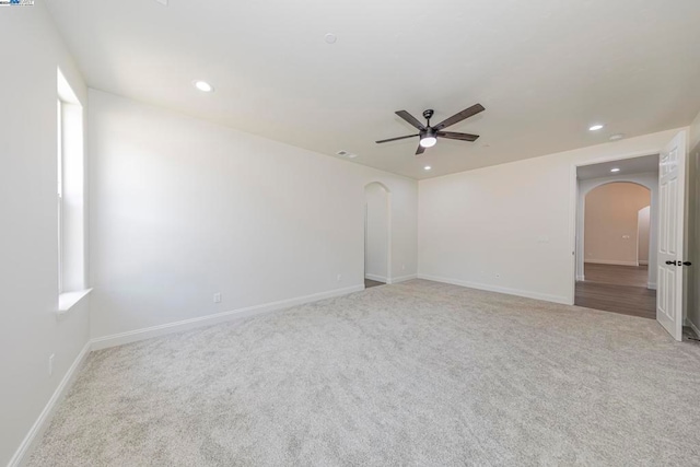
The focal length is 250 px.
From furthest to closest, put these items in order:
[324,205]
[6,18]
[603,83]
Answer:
[324,205] > [603,83] > [6,18]

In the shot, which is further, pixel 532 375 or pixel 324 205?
pixel 324 205

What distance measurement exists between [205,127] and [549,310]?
5877 mm

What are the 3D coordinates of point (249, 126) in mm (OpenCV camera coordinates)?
(-1380, -1478, 3471)

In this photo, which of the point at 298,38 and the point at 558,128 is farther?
the point at 558,128

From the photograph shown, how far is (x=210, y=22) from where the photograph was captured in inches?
69.2

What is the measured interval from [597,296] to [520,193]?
2.52 metres

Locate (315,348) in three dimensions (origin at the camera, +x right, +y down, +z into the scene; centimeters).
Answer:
(-38, 126, 276)

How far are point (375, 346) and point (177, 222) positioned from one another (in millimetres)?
2842

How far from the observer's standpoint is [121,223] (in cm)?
281

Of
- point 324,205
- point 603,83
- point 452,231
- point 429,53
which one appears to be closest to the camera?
point 429,53

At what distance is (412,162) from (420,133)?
2.24 m

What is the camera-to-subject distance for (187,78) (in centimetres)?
241

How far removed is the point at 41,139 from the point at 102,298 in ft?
5.88

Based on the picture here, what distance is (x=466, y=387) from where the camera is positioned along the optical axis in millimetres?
2072

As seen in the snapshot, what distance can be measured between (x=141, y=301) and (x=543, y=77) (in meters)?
4.77

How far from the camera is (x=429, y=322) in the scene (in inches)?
140

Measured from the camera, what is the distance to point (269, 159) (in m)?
3.96

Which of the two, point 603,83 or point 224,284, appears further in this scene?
point 224,284

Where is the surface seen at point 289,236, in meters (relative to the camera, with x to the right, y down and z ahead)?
(-1.02, 0.05, 4.21)

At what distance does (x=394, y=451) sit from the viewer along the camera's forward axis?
4.84 feet

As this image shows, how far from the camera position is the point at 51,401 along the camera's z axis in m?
1.73

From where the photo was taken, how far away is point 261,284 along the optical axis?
153 inches
